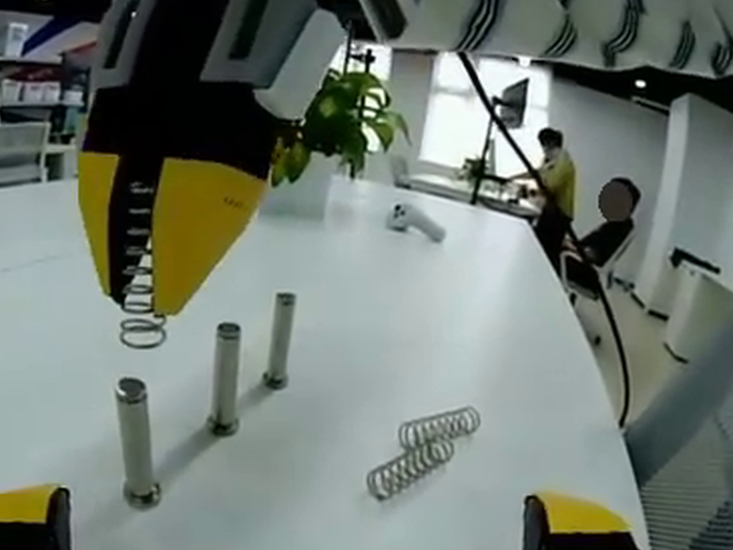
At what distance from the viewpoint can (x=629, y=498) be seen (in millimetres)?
196

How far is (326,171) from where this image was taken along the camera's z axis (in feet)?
2.67

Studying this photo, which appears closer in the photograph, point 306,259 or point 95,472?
point 95,472

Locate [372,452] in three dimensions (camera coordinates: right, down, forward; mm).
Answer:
(5, 93, 211)

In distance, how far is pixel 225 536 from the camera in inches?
5.44

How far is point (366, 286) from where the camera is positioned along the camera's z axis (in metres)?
0.48

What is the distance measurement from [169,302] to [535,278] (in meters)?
0.68

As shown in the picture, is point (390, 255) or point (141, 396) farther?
point (390, 255)

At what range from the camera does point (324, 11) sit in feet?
0.31

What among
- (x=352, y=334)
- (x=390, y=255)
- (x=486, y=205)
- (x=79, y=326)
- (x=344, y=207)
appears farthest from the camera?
(x=486, y=205)

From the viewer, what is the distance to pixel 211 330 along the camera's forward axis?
0.30 m

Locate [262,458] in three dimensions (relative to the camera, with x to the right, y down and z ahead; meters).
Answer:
(-0.049, 0.089, 0.188)

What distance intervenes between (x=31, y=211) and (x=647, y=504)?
2.927 ft

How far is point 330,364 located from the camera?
0.29 metres

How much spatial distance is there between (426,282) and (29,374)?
449mm

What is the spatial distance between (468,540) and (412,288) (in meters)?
0.36

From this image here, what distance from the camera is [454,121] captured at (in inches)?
201.19

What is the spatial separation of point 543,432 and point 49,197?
91.7 cm

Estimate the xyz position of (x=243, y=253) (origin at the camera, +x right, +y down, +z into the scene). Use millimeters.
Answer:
(-153, -27, 515)

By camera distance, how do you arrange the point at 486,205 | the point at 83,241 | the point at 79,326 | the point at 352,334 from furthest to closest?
the point at 486,205, the point at 83,241, the point at 352,334, the point at 79,326

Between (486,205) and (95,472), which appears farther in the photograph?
(486,205)

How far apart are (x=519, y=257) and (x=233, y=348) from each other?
765mm

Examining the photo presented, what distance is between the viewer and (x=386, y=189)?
174.1 cm
